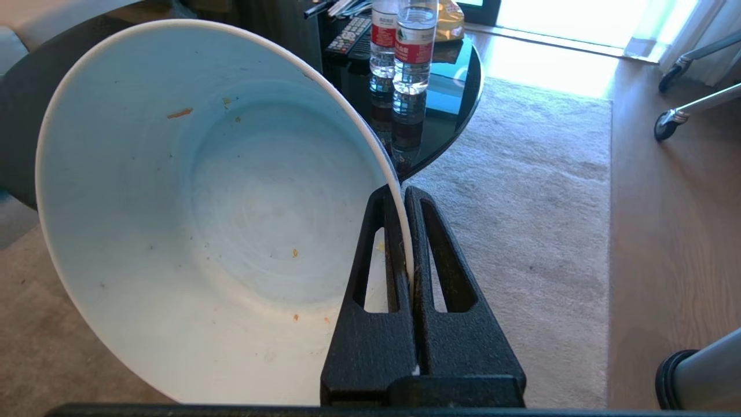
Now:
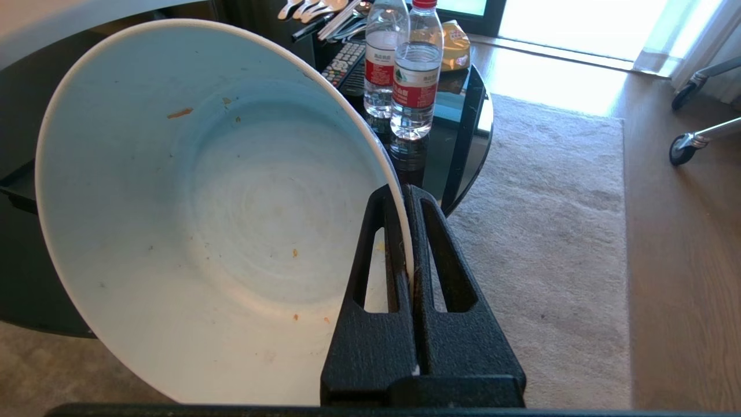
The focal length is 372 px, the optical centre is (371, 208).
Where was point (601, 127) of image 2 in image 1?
[591, 107]
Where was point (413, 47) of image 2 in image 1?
[412, 11]
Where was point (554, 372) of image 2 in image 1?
[540, 313]
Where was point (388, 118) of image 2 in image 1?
[391, 78]
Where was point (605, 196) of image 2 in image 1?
[592, 166]
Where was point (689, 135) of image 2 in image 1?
[671, 111]
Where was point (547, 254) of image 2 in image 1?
[537, 216]
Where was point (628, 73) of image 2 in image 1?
[620, 59]
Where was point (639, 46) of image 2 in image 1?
[629, 33]
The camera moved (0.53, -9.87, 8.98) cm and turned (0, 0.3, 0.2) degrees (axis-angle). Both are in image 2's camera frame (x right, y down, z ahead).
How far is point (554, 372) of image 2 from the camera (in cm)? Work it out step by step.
Same point in image 1: (540, 313)
Lens distortion: small
With the camera's turn undone = (540, 313) rotated by (0, -0.3, -0.2) degrees = (538, 312)
Parallax in y = 312 - 372 = -60 px
Pixels from centre = 312 - 208 = 104 px
Depth = (focal length * move down - pixels from centre * move ahead) / parallax = (372 * (-9.87) - 104 * 8.98) / (-60) = (-3671.64 - 933.92) / (-60) = -4605.56 / (-60) = 76.8 cm
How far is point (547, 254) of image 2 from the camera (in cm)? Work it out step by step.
Same point in image 1: (537, 216)
Lens distortion: small
With the camera's turn undone = (537, 216) rotated by (0, -0.3, -0.2) degrees = (535, 215)
Parallax in y = 215 - 254 = -39 px
Pixels from centre = 215 - 208 = 7 px
Depth = (focal length * move down - pixels from centre * move ahead) / parallax = (372 * (-9.87) - 7 * 8.98) / (-39) = (-3671.64 - 62.86) / (-39) = -3734.5 / (-39) = 95.8 cm
